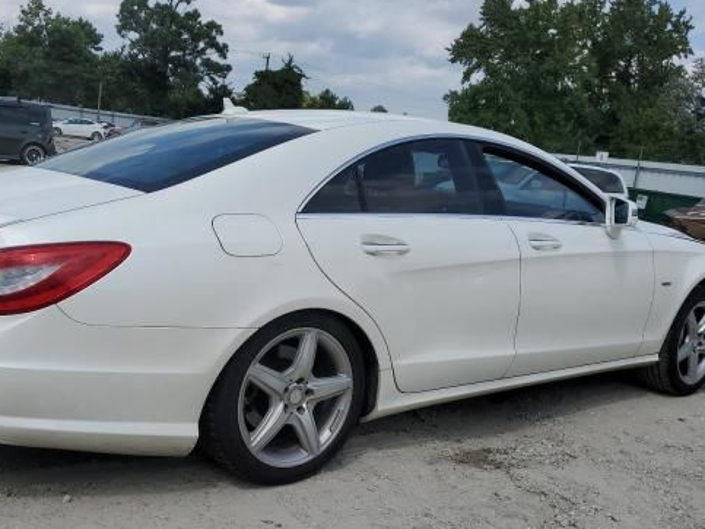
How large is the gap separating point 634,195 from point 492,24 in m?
35.2

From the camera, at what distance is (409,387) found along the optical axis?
377 centimetres

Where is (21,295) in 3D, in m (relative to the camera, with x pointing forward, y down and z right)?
(2.77, 0.10, -1.06)

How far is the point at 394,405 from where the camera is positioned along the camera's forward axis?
373cm

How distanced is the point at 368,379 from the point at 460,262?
67 cm

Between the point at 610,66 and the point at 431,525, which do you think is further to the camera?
the point at 610,66

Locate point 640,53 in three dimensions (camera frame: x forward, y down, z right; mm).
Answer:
(80148, -18629, 25390)

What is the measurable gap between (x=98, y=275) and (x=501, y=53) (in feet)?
184

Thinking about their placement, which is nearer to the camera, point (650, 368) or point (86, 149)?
point (86, 149)

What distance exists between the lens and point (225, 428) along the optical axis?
125 inches

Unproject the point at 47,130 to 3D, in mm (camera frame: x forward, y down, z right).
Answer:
(20597, -3154, -7199)

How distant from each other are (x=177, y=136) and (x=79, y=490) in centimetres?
163

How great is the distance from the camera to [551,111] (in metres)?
51.9

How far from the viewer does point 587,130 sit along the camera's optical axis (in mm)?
67618

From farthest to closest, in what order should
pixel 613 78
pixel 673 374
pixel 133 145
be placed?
pixel 613 78 > pixel 673 374 > pixel 133 145

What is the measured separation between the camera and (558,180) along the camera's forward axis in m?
4.70

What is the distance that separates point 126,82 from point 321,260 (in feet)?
261

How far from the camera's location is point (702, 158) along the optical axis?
6907cm

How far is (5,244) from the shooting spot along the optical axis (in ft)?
9.25

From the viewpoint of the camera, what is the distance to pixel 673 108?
7185 cm

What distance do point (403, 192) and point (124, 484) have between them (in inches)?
66.6

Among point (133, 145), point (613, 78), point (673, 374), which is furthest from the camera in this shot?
point (613, 78)

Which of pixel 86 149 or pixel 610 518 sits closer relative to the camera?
pixel 610 518
